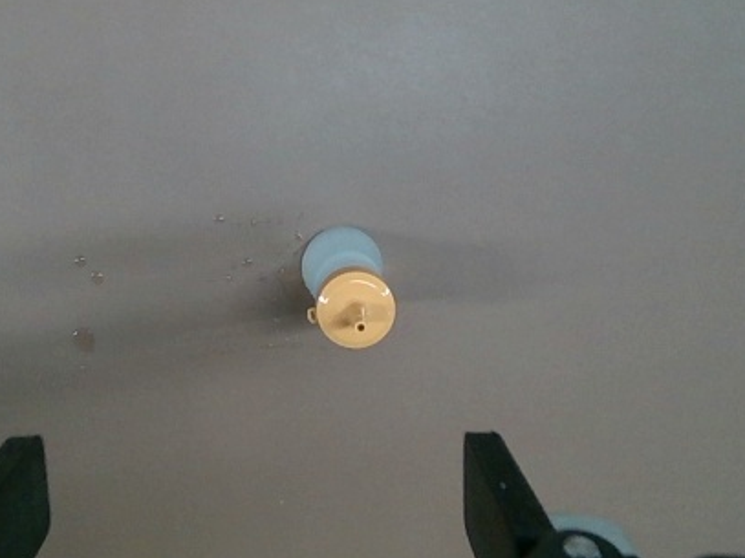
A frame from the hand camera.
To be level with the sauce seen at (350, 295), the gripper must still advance 30.0 centimetres.
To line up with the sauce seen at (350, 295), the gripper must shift right.
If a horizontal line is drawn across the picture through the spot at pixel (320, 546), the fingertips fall above it.
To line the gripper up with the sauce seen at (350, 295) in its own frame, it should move 4.4 centimetres right and 4.7 centimetres down.
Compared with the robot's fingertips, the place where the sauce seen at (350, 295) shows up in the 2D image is higher.
